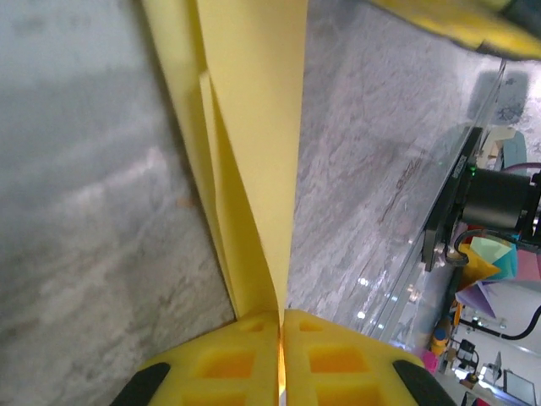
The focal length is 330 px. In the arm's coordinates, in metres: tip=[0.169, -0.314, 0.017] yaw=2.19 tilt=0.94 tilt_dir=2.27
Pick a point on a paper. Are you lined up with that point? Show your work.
Paper: pixel (254, 145)
Going straight down, the gripper lands at: (261, 318)
Offset right in the image ≈ -0.005 m
Offset up in the image ≈ 0.051 m
Image right, in the arm's axes = (cos(yaw), sin(yaw)) = (cos(2.19), sin(2.19)) = (-0.580, 0.814)
Image up, in the arm's axes = (-sin(yaw), cos(yaw)) = (-0.814, -0.580)
Move = offset right × image right + offset up × image up = -0.005 × (-0.580, 0.814) + 0.051 × (-0.814, -0.580) = (-0.039, -0.034) m
Goal = tip + move = (0.169, -0.314) + (-0.039, -0.034) = (0.130, -0.348) m
Distance to move = √((-0.039)² + (-0.034)²) = 0.052 m
Lined up (within 0.02 m)? 0.052 ≥ 0.02, so no
